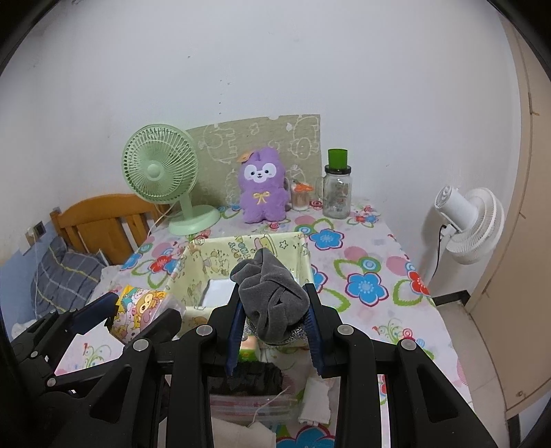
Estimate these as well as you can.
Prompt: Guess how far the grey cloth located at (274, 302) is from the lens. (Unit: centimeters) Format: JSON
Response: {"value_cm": 9.8}

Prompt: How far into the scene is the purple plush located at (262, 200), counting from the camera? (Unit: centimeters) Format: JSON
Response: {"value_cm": 56.3}

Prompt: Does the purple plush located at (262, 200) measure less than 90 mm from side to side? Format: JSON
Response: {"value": false}

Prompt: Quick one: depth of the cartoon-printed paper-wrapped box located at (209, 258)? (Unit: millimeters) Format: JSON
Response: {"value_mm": 365}

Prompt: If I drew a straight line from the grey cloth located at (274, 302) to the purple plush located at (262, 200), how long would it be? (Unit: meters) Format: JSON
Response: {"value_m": 0.484}

